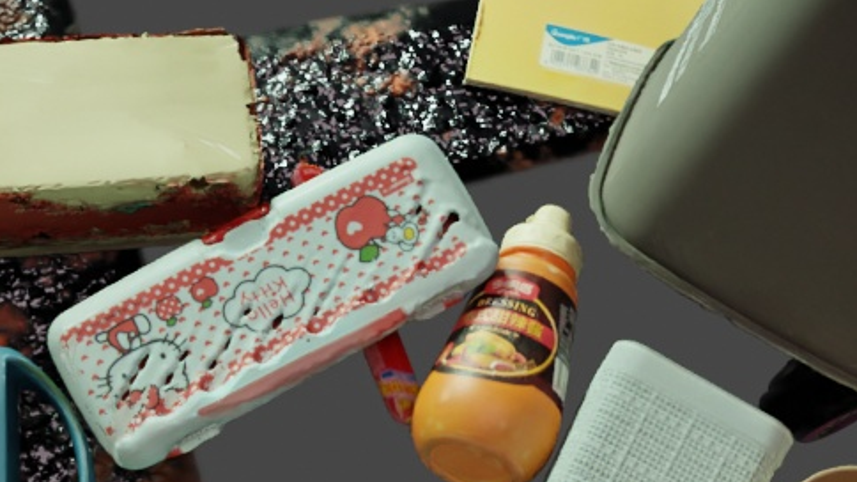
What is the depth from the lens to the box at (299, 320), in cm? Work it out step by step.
Edge pixels: (76, 406), (467, 189)
Real size parallel to the image plane ≈ 20.3 cm
Size in pixels = √((467 - 76)² + (406 - 189)²) = 447 px
Focal length ≈ 1620 px
Distance = focal length · real size / size in pixels = 1620 · 20.3 / 447 = 73.6 cm
